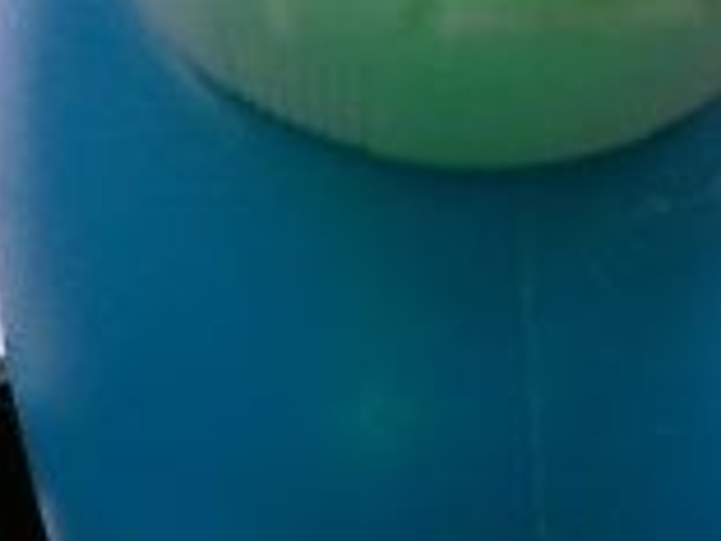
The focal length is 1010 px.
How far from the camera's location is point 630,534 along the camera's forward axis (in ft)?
0.220

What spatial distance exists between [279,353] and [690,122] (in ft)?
0.101

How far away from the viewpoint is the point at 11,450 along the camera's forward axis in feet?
0.286

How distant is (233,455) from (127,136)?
0.076ft

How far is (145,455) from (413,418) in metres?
0.019

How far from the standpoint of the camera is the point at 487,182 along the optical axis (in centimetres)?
6.5

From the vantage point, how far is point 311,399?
66mm

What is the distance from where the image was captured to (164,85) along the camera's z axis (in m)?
0.069

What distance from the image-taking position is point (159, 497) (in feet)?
0.226

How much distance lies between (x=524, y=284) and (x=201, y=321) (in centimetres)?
2.2

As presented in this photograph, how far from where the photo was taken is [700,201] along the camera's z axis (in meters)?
0.067

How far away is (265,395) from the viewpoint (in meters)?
0.066

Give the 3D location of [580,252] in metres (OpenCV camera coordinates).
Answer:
(0.014, -0.001, 0.066)

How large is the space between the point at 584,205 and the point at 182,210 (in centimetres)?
2.7

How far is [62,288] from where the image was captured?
0.072m

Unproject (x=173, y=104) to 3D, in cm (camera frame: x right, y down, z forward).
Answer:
(-1.3, -1.1, 6.9)

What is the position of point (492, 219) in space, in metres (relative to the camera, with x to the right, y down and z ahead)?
(0.008, -0.003, 0.065)
